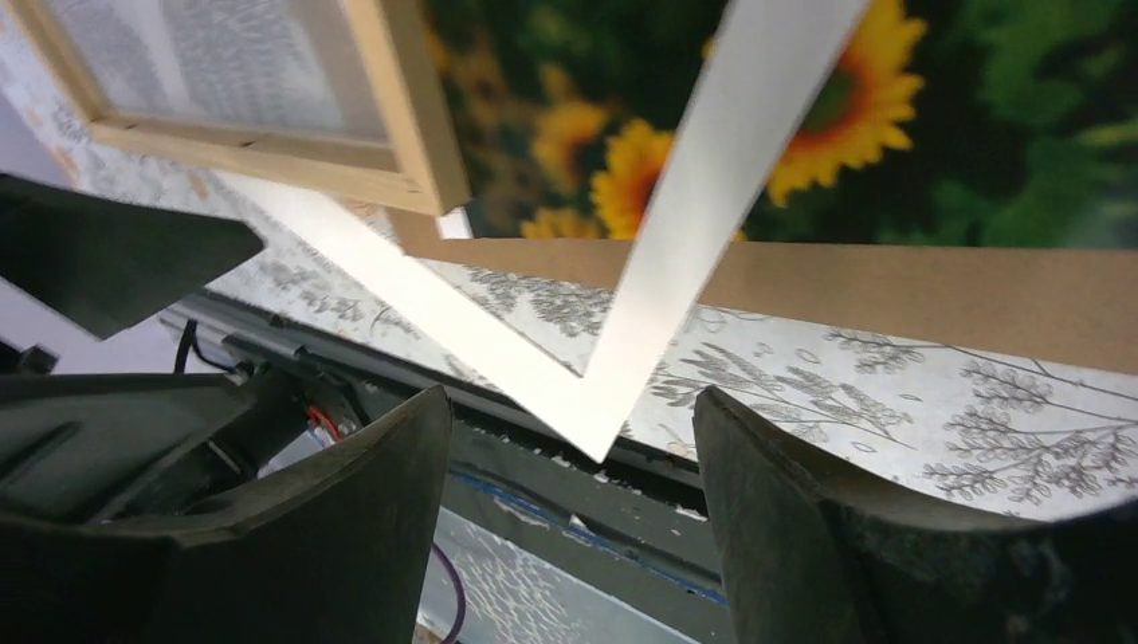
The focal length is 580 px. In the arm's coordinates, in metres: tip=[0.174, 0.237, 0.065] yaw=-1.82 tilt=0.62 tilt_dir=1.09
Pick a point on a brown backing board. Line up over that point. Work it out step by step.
Brown backing board: pixel (1040, 305)
Spot straight below the gripper: (678, 283)
Error right in the picture ≈ 0.086 m
Error up in the picture ≈ 0.030 m (measured parallel to the ground, though from here the point appears below the landing spot)
Picture right, in the arm's axes = (cos(yaw), sin(yaw)) = (cos(-1.82), sin(-1.82)) = (-0.247, -0.969)
Picture up, in the arm's axes = (-sin(yaw), cos(yaw)) = (0.969, -0.247)
Move = error right × picture right + error up × picture up = 0.086 × (-0.247, -0.969) + 0.030 × (0.969, -0.247) = (0.008, -0.091) m
New position = tip + move = (0.174, 0.237) + (0.008, -0.091) = (0.182, 0.146) m
Distance to move = √(0.008² + (-0.091)²) = 0.091 m
Already lined up (within 0.02 m)? 0.091 ≥ 0.02, so no
